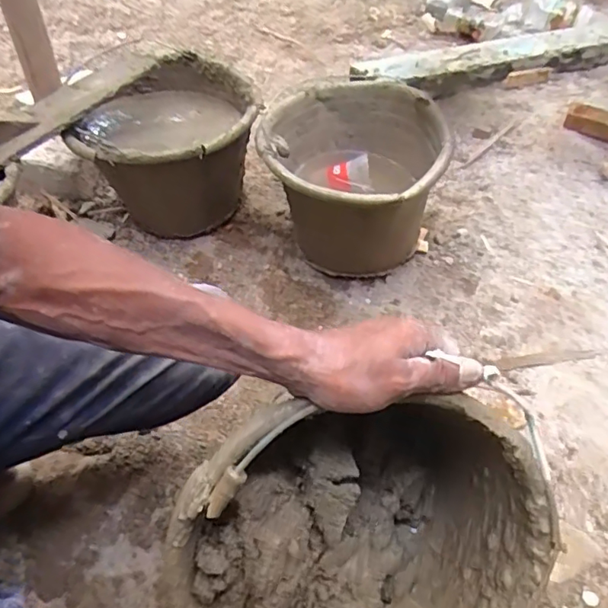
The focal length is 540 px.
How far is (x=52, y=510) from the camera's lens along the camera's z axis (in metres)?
0.65

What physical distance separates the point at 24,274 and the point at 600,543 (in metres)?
0.65

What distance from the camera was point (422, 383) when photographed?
15.05 inches

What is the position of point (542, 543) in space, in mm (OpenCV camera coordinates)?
(185, 185, 419)

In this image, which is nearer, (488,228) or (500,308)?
(500,308)

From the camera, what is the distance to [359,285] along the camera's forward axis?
88.2cm

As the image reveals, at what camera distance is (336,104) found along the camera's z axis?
90.7 cm

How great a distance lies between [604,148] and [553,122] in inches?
4.55

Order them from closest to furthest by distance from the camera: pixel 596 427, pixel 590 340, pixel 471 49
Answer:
pixel 596 427, pixel 590 340, pixel 471 49

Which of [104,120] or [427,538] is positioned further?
[104,120]

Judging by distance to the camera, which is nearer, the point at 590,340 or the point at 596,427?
the point at 596,427

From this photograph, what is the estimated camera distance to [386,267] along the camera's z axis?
2.813 feet

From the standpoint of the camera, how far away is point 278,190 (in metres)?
1.04

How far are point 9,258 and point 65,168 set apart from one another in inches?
28.15

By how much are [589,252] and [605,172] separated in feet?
0.79

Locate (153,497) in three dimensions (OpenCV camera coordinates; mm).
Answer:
(-184, 236, 662)

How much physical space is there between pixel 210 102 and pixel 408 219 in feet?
1.44

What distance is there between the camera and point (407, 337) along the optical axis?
386mm

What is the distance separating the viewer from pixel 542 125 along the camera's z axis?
1.14 meters

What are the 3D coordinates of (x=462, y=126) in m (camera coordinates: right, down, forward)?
(0.338, -0.381, 1.159)

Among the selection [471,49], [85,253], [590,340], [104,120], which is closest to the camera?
[85,253]

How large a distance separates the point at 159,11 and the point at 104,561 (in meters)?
1.58

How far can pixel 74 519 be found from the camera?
2.117 feet
